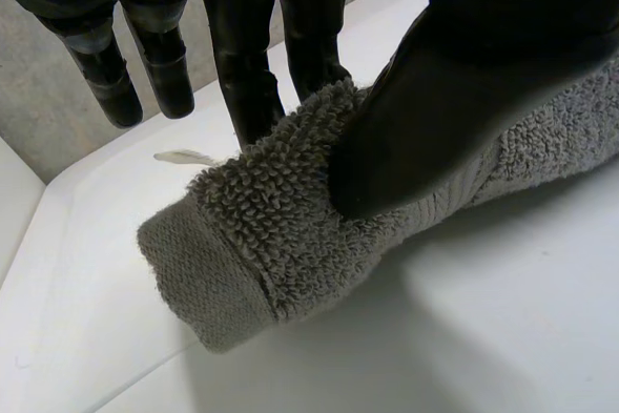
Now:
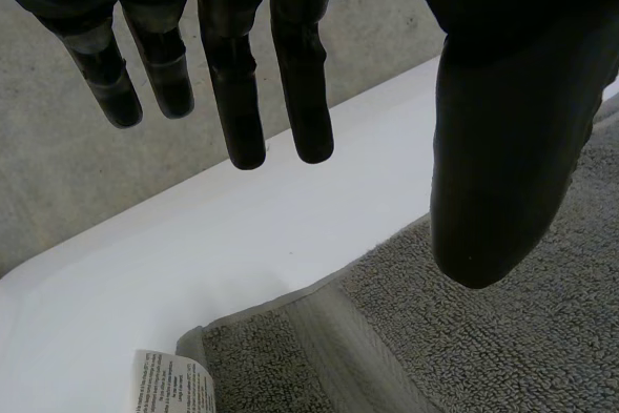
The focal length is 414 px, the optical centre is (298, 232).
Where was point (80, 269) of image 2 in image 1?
[121, 164]
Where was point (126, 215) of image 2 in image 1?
[158, 118]
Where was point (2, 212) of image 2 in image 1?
[43, 118]
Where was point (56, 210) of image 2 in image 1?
[92, 115]
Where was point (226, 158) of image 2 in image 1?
hidden
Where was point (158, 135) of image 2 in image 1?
[182, 34]
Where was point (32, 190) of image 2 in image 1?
[67, 96]
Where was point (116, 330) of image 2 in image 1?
[160, 202]
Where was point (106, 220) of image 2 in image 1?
[140, 124]
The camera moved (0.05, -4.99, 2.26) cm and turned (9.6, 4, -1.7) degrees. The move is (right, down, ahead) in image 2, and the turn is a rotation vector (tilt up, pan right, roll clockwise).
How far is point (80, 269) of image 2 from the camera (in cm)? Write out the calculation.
Same point in image 1: (121, 164)
Lens distortion: small
Corrected for the turn = (121, 164) rotated by (-9.6, -4, 1.7) degrees = (90, 227)
Parallax in y = 227 − 269 = -42 px
Pixels from centre = 227 − 232 = -5 px
Depth = (focal length × move down − pixels from centre × move ahead) ÷ parallax = (414 × (-4.99) − (-5) × 2.26) ÷ (-42) = (-2065.86 − (-11.3)) ÷ (-42) = -2054.56 ÷ (-42) = 48.9 cm
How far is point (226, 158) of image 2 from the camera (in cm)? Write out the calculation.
Same point in image 1: hidden, so can't triangulate
Depth ≈ 67.0 cm
